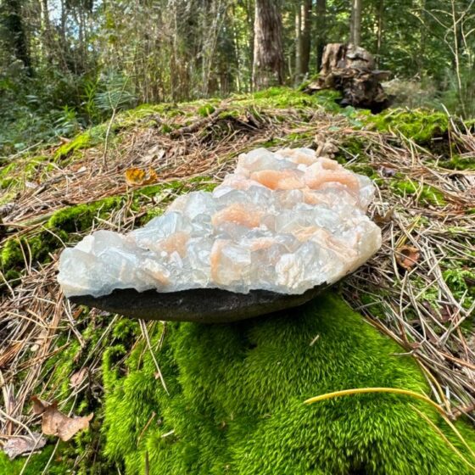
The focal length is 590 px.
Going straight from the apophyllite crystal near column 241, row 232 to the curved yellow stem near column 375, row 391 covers 9 centimetres.
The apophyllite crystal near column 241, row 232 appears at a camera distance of 27 centimetres.
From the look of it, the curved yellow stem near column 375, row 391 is 25 centimetres from the camera.
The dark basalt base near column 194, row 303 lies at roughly 24 centimetres from the camera.
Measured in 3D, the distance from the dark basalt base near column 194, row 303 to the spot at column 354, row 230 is 8 centimetres.
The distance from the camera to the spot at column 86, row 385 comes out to 31 centimetres.
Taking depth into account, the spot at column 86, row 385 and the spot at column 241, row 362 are 9 centimetres apart.
